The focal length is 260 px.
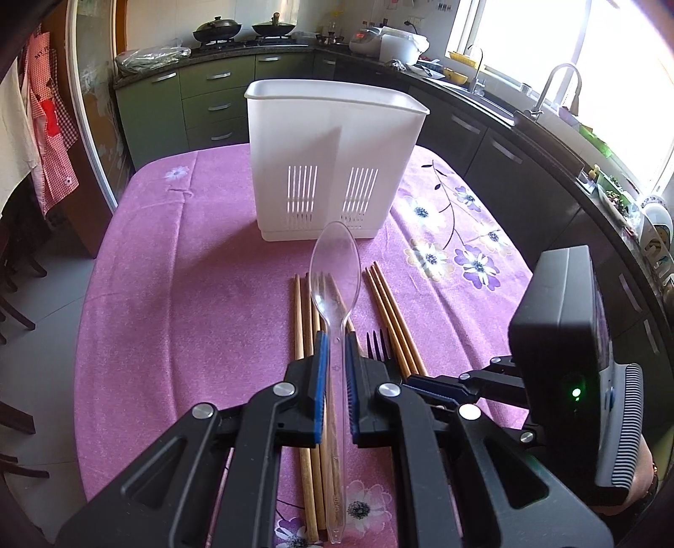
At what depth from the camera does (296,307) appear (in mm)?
231

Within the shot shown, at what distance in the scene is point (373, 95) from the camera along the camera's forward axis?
0.657 ft

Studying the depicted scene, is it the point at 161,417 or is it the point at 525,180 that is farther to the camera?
the point at 525,180

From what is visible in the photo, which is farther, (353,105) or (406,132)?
(406,132)

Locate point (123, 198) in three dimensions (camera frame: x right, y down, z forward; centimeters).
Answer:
(-32.6, -12.0, 28.9)

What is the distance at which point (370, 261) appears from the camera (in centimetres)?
27.8

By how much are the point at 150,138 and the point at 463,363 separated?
6.071 feet

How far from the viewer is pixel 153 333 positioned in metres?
0.193

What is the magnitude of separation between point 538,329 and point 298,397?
0.251ft

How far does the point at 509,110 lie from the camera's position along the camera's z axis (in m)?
0.902

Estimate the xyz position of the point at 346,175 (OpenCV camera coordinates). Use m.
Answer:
(0.011, -0.088, 0.214)

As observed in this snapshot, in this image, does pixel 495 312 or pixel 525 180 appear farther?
pixel 525 180

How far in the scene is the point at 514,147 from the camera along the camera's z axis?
1.973ft

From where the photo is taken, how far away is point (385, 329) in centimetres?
23.2

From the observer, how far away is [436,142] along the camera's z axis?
878 mm

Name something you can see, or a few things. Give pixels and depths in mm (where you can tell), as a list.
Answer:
- bench (189, 269): 239 mm
- clear plastic spoon (334, 269)
- white utensil holder (332, 168): 205 mm

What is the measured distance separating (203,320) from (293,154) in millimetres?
163

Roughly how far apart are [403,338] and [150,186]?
0.409 metres
